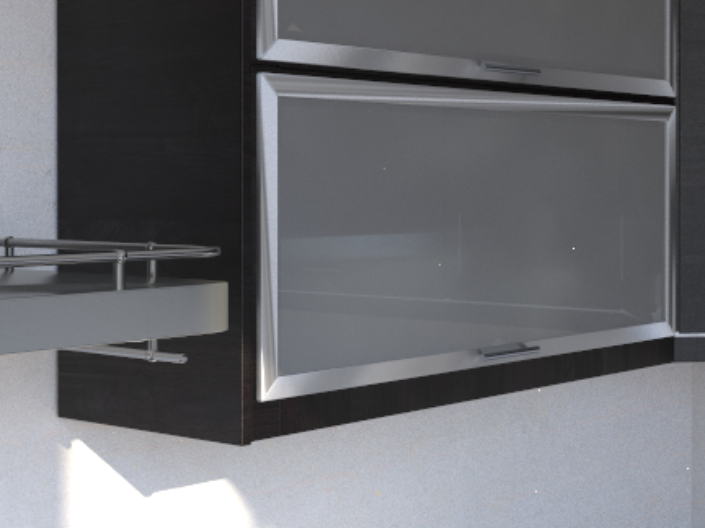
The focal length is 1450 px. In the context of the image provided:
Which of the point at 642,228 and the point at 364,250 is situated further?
the point at 642,228

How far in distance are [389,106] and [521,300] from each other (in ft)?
1.24

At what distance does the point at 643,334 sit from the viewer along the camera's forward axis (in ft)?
7.42

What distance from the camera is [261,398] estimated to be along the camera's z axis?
1685 millimetres

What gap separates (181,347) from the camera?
174cm

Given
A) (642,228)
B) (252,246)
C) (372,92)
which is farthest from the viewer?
(642,228)

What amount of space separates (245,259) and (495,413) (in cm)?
102

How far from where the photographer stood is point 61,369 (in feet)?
6.26

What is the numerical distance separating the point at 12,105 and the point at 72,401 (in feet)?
1.24

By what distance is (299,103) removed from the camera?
1713 millimetres

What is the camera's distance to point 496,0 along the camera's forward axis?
77.5 inches

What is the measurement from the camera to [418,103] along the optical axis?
1.86 metres

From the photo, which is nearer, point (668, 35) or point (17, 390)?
point (17, 390)

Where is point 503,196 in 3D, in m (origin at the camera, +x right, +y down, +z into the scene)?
(0.21, -0.09, 1.99)

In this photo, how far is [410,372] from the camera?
1865 mm

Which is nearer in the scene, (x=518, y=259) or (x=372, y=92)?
(x=372, y=92)

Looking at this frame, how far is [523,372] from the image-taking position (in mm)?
2048

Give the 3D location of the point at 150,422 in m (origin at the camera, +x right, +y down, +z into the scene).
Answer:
(-0.24, 0.19, 1.79)

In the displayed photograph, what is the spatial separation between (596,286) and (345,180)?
1.84 ft

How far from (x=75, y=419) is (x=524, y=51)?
775mm

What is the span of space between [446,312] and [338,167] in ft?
0.90

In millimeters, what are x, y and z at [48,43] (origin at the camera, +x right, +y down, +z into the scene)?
(-384, -283, 1892)

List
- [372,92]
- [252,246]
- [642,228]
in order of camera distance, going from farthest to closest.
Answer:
1. [642,228]
2. [372,92]
3. [252,246]
